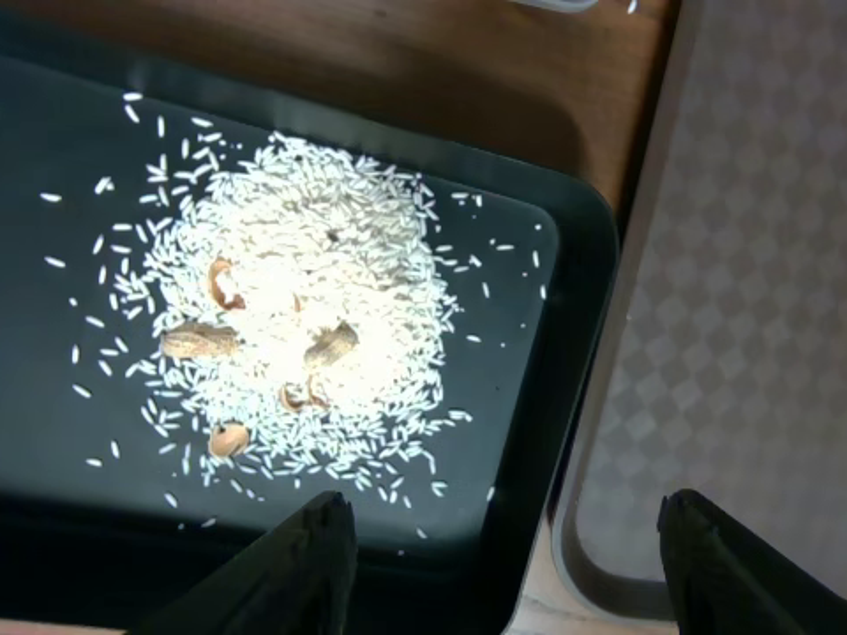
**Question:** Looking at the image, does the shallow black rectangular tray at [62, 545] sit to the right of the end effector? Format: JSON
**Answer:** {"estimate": false}

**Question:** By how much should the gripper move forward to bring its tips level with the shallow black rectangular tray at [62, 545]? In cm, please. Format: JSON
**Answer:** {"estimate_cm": 8.4}

